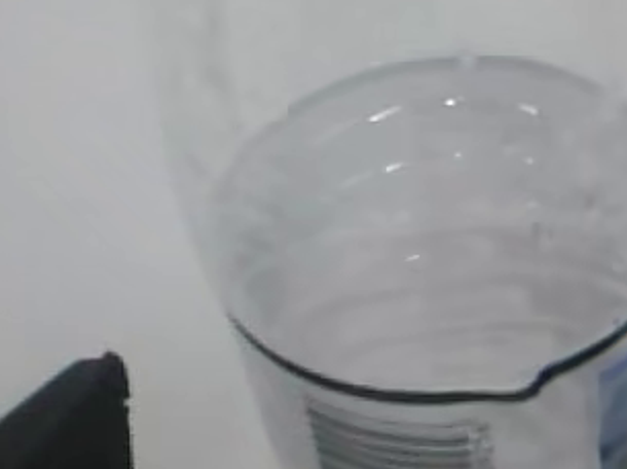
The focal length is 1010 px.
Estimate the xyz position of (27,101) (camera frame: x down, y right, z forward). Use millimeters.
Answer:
(-50, -105, 388)

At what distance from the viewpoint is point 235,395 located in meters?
0.27

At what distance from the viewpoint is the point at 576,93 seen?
33.2 cm

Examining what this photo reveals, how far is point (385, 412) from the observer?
11.4 centimetres

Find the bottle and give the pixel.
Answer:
(422, 344)

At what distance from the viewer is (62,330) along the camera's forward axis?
0.29 m

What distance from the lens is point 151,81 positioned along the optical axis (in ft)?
1.26

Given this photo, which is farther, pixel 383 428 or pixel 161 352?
pixel 161 352

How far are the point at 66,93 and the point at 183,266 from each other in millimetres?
115

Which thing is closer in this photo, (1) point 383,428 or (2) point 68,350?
(1) point 383,428

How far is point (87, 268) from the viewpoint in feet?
1.03

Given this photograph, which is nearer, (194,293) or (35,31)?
(194,293)

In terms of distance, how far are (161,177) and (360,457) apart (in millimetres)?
230

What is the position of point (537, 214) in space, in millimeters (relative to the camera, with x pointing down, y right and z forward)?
(-6, 65, 289)

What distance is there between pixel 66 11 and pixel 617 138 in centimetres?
24.2

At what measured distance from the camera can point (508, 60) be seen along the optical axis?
352mm

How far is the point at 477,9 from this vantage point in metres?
0.38

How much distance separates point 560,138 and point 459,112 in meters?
0.04
